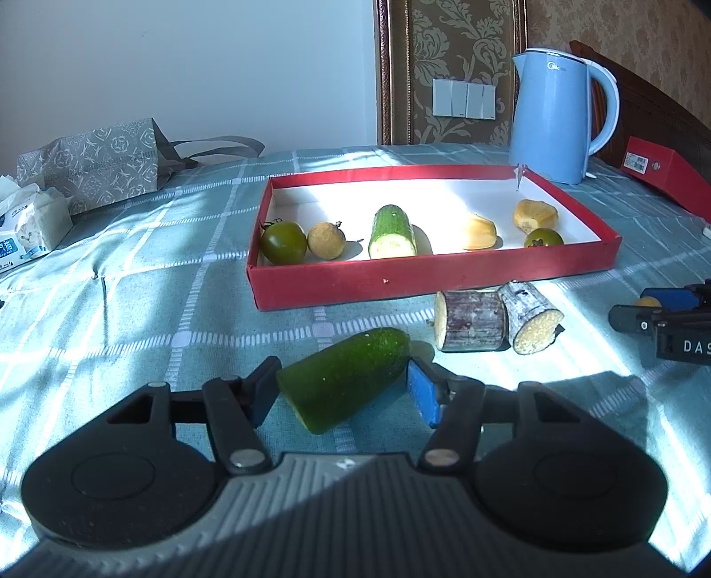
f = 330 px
In this image, the depth of the surface at (167, 268) is roughly 26.0 cm.
The camera sees the surface at (105, 338) at a depth of 18.9 cm.
Measured from the camera, the closer of the surface at (324, 215) and the surface at (183, 328) is the surface at (183, 328).
From where the picture was taken, the surface at (443, 457) is about 5.9 cm away.
